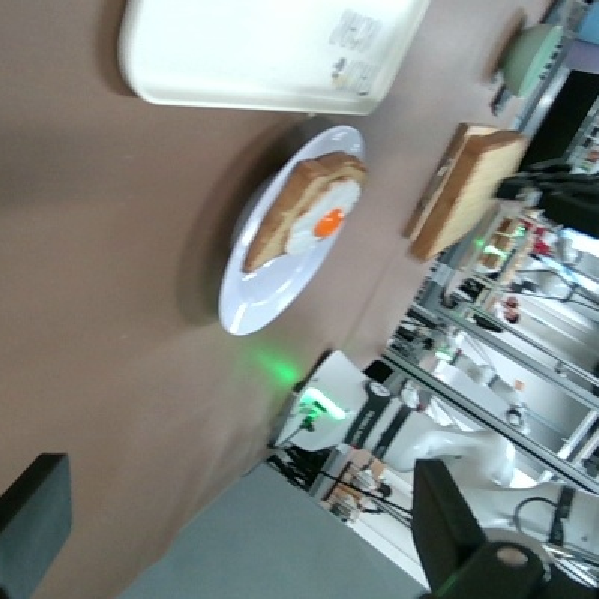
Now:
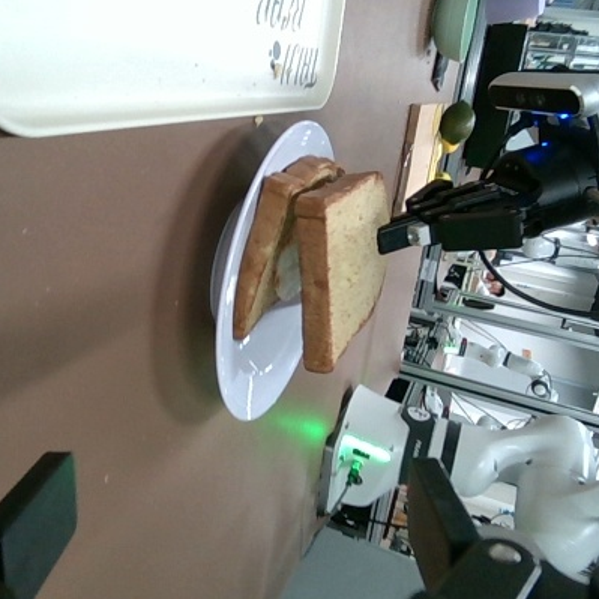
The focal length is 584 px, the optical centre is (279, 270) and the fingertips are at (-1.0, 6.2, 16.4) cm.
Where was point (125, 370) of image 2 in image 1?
[159, 266]
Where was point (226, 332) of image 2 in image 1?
[236, 264]
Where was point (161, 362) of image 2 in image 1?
[184, 270]
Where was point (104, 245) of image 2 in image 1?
[171, 179]
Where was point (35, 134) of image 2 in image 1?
[154, 101]
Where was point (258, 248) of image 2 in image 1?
[278, 210]
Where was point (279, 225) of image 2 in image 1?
[299, 199]
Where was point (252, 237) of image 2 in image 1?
[277, 201]
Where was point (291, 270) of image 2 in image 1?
[300, 234]
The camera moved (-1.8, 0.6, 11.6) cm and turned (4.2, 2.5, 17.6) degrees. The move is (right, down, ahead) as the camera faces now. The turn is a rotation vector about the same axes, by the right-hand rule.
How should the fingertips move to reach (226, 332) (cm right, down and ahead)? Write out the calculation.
Match in image 1: (236, 264)
Lens distortion: small
With the camera's turn undone = (236, 264) rotated by (-4.2, -2.5, -17.6) degrees = (217, 324)
Parallax in x = 217 - 226 = -9 px, too small to triangulate
Depth ≈ 34.7 cm
Right of the camera = (x - centre x) * depth / focal length = (226 - 279) * 34.7 / 584 = -3.1 cm
Down from the camera = (y - centre y) * depth / focal length = (332 - 270) * 34.7 / 584 = 3.7 cm
Offset = (right, down, depth) - fingertips = (-3.1, 3.7, 34.7) - (-1.0, 6.2, 16.4) = (-2.1, -2.5, 18.3) cm
Between the fingers? no
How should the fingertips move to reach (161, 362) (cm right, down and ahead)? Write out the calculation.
Match in image 1: (184, 270)
Lens distortion: small, but the parallax is too slight for a reliable depth
Depth ≈ 34.7 cm
Right of the camera = (x - centre x) * depth / focal length = (161 - 279) * 34.7 / 584 = -7.0 cm
Down from the camera = (y - centre y) * depth / focal length = (362 - 270) * 34.7 / 584 = 5.5 cm
Offset = (right, down, depth) - fingertips = (-7.0, 5.5, 34.7) - (-1.0, 6.2, 16.4) = (-6.0, -0.7, 18.3) cm
Between the fingers? no
